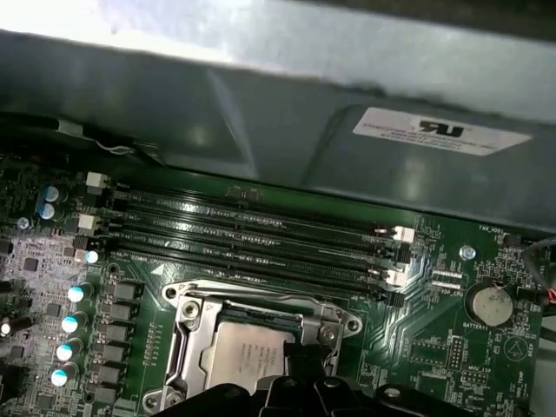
[request] Less than 5 inches between the lens and the spot at pixel (323, 292)?
[reply] no
[request] Find the distance between the spot at pixel (418, 143) and the camera. Round it.
[reply] roughly 3 inches
[request] Could you estimate how far the spot at pixel (236, 378) is from the camera? Round it.
[reply] roughly 7 inches
[request] Tell me the distance from the viewpoint to the spot at pixel (255, 340). Round it.
[reply] roughly 7 inches
[request] Looking at this photo, what's the depth of the spot at pixel (36, 224)? Round it.
[reply] roughly 7 inches
[request] How far away does the spot at pixel (294, 231) sit from the point where this was shot? Round it.
[reply] roughly 7 inches
[request] Give the 3D distance separating the spot at pixel (43, 367) and the spot at pixel (323, 292). Round it.
[reply] roughly 6 inches
[request] Distance from camera to the spot at pixel (43, 367): does it exceed 3.8 inches?
[reply] yes
